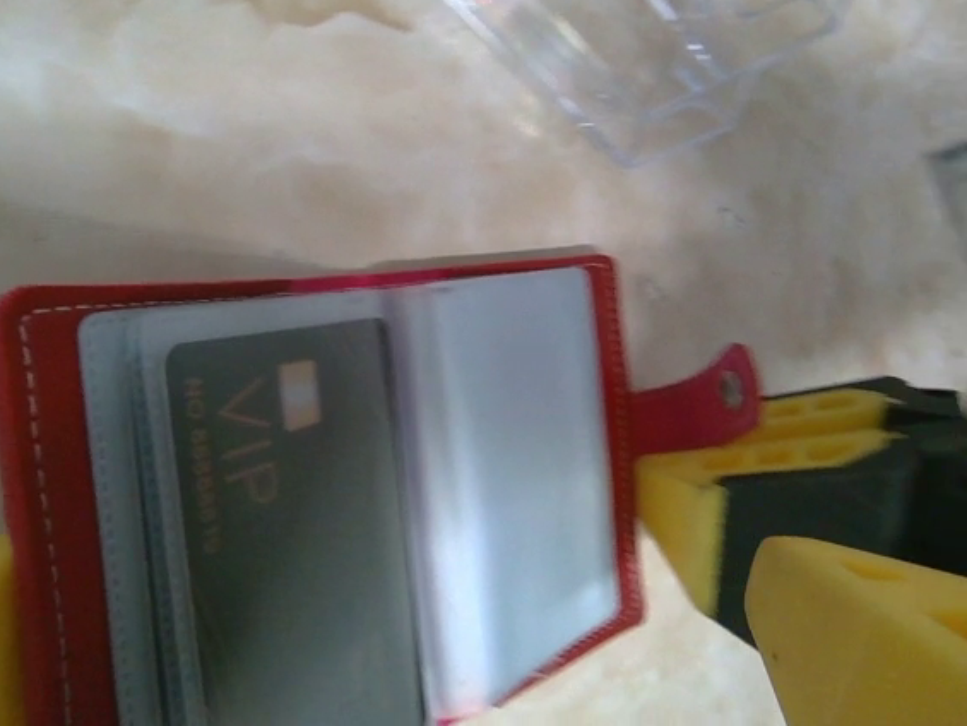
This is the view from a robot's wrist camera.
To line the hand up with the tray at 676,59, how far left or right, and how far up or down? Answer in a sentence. The horizontal and vertical correction to target the tray at 676,59 is 8.4 cm to the right and 5.3 cm up.
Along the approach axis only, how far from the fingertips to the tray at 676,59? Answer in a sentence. The gripper's remaining advance to be level with the tray at 676,59 is 16.2 cm.
